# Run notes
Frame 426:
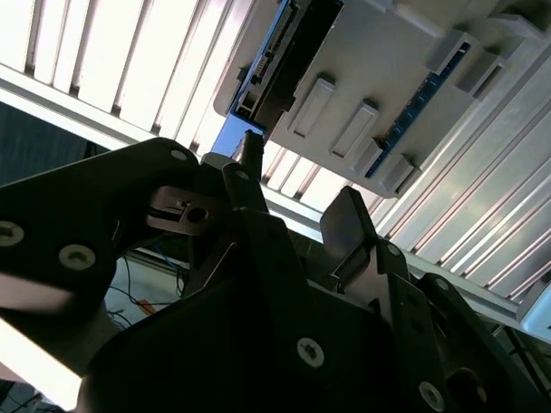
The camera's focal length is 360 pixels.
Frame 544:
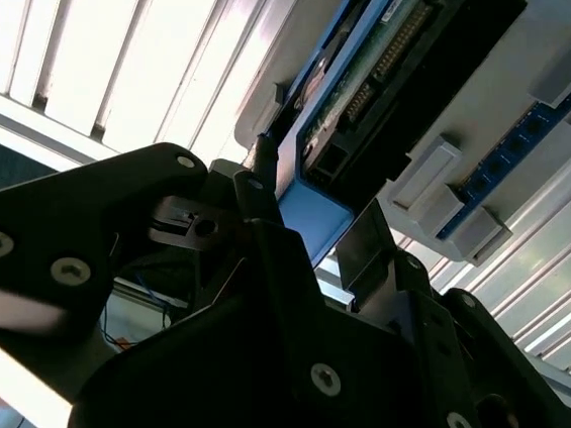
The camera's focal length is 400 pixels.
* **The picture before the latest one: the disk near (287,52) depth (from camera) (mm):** 166
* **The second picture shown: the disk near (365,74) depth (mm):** 110
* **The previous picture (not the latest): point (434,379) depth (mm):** 74
